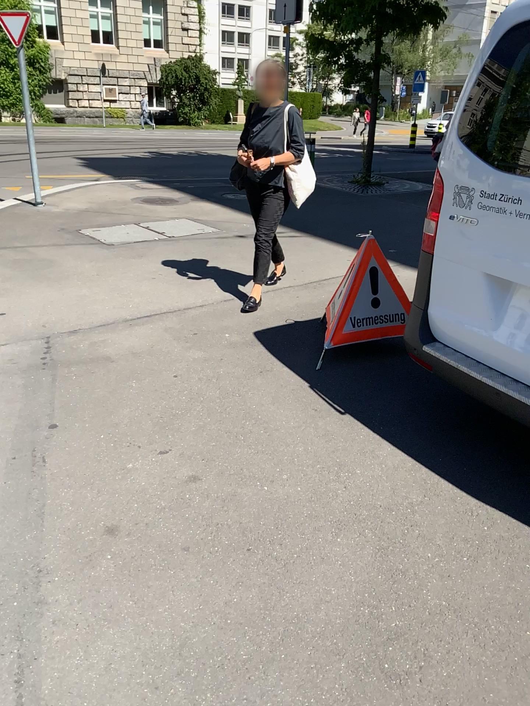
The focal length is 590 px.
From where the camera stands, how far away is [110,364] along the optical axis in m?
3.18

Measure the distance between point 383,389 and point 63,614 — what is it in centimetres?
194

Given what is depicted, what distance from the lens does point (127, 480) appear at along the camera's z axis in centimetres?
226

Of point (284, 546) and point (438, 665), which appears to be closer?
point (438, 665)

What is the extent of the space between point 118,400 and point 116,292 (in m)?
1.68

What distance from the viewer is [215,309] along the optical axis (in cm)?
411

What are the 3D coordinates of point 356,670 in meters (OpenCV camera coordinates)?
(0.23, 0.83, 1.54)

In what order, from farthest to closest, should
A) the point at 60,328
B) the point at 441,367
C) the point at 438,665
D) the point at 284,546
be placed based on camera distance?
the point at 60,328, the point at 441,367, the point at 284,546, the point at 438,665

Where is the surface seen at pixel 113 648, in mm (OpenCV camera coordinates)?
(-408, 793, 1569)

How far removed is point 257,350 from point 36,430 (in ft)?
4.42

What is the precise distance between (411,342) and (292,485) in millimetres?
869

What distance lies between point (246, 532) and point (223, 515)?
0.12 metres

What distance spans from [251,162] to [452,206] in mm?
2088

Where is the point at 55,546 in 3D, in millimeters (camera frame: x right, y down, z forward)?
(-688, 637, 1919)

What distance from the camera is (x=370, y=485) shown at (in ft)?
7.53

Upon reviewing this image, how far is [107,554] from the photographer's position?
1.89 metres

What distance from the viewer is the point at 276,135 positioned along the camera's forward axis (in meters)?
4.08

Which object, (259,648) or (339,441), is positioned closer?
(259,648)

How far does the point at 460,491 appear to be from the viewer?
90.0 inches

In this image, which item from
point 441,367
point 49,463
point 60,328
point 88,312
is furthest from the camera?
point 88,312

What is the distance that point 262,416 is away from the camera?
276 cm

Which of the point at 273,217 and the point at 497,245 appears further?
the point at 273,217

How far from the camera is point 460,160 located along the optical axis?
2.30 metres
